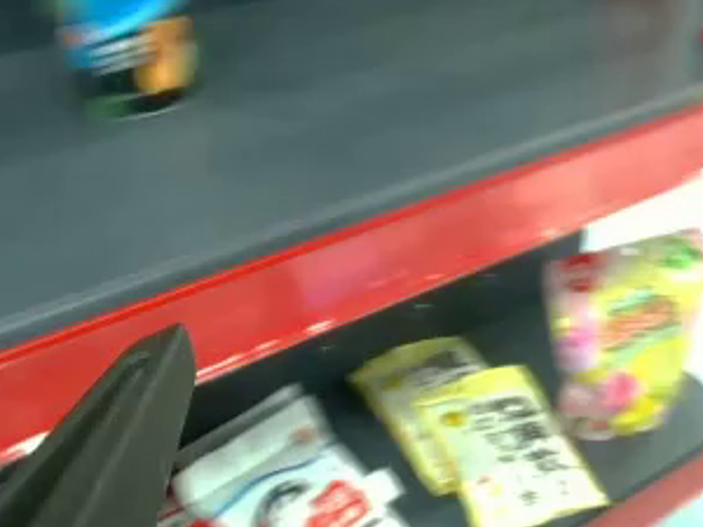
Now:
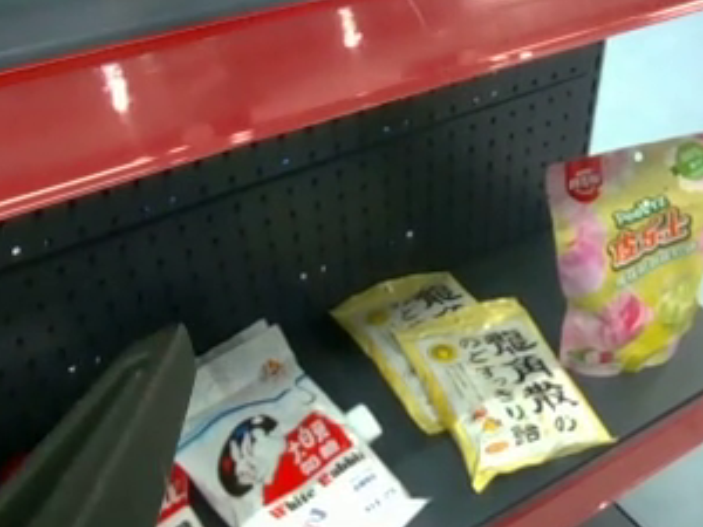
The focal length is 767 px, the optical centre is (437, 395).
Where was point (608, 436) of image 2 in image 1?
[601, 499]
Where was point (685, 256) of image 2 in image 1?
[671, 337]
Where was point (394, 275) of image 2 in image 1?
[409, 340]
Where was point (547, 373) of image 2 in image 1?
[543, 440]
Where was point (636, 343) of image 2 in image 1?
[627, 412]
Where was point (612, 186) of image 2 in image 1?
[603, 278]
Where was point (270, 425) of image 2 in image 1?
[297, 491]
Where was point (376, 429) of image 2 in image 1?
[392, 492]
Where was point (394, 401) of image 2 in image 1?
[407, 464]
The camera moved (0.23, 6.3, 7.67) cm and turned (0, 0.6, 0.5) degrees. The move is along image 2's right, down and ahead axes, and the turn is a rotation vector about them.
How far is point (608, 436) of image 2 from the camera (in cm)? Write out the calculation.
In image 1: (601, 499)
Lens distortion: small
Corrected for the turn = (601, 499) rotated by (0, -0.6, -0.5) degrees = (594, 497)
Parallax in y = 497 − 436 = 61 px
Pixels from centre = 497 − 395 = 102 px
Depth = (focal length × move down − pixels from centre × move ahead) / parallax = (767 × 6.3 − 102 × 7.67) / 61 = (4832.1 − 782.34) / 61 = 4049.76 / 61 = 66.4 cm
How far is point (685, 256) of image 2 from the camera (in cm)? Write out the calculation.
In image 1: (671, 337)
Lens distortion: small
Corrected for the turn = (671, 337) rotated by (0, -0.6, -0.5) degrees = (662, 335)
Parallax in y = 335 − 256 = 79 px
Pixels from centre = 335 − 395 = -60 px
Depth = (focal length × move down − pixels from centre × move ahead) / parallax = (767 × 6.3 − (-60) × 7.67) / 79 = (4832.1 − (-460.2)) / 79 = 5292.3 / 79 = 67.0 cm
